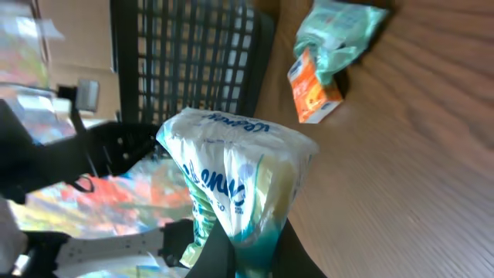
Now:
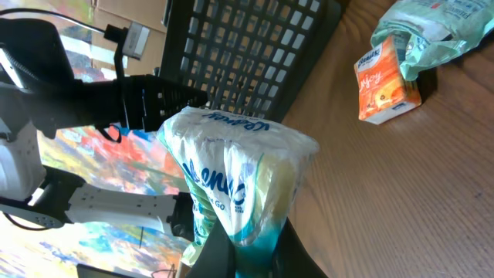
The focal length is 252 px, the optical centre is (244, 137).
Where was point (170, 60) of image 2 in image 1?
[127, 101]
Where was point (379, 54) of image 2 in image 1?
[302, 63]
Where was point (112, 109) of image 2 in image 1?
[77, 162]
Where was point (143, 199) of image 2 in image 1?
[130, 239]
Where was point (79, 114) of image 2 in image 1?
[46, 175]
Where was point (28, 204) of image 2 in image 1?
[13, 273]
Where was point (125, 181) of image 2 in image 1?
[115, 223]
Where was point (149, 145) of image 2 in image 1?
[132, 183]
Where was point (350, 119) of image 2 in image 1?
[298, 122]
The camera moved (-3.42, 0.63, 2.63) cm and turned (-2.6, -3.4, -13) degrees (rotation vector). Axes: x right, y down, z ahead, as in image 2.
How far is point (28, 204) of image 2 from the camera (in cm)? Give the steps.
Match in image 1: (13, 273)
Lens distortion: small
Without the rotation = (13, 273) rotated by (2.6, 3.4, 13) degrees = (22, 203)
Disparity in x = 22 - 28 = -6 px, too small to triangulate
Estimated depth ~ 44.1 cm
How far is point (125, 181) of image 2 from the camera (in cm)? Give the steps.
Match in image 1: (115, 223)
Lens distortion: small
Without the rotation = (115, 223) rotated by (2.6, 3.4, 13) degrees = (121, 180)
Disparity in x = 121 - 125 = -4 px, too small to triangulate
Estimated depth ~ 123.6 cm
